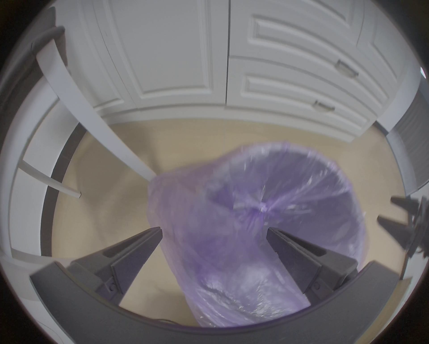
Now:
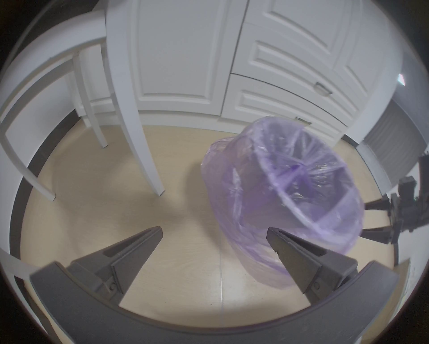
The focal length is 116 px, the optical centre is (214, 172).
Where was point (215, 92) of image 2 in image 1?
[216, 80]
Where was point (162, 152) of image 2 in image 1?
[168, 148]
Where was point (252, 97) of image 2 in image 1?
[260, 81]
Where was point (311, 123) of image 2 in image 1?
[334, 108]
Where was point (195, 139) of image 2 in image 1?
[200, 131]
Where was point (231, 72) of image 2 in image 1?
[229, 56]
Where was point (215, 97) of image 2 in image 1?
[217, 86]
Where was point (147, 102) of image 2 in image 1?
[149, 100]
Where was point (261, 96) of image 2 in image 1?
[269, 79]
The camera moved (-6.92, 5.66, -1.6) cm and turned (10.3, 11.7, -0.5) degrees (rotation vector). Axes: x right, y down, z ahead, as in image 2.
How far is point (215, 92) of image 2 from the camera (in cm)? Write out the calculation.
In image 1: (216, 80)
Lens distortion: too large to triangulate
Depth ≈ 38.5 cm
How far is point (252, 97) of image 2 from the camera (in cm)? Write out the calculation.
In image 1: (260, 81)
Lens distortion: too large to triangulate
Depth ≈ 39.8 cm
